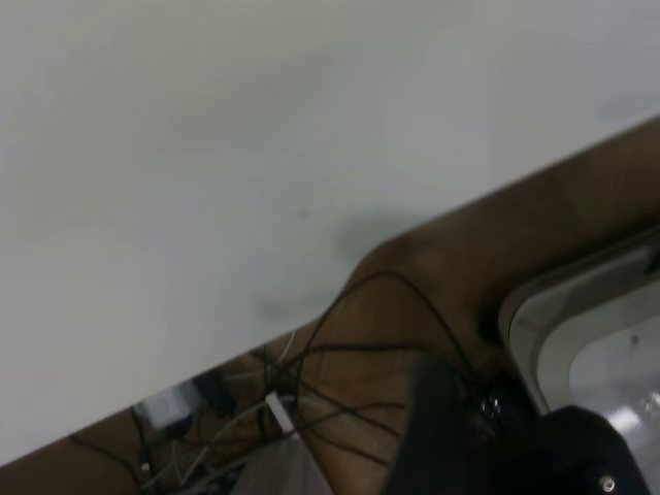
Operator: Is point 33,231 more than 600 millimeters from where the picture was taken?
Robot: no
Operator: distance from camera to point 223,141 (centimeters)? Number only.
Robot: 34.0
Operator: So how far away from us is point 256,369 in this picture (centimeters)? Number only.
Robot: 157.2
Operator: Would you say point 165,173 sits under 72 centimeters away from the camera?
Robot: yes
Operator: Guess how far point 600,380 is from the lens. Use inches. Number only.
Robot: 40.6
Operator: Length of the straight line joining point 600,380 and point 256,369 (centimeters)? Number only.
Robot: 83.3
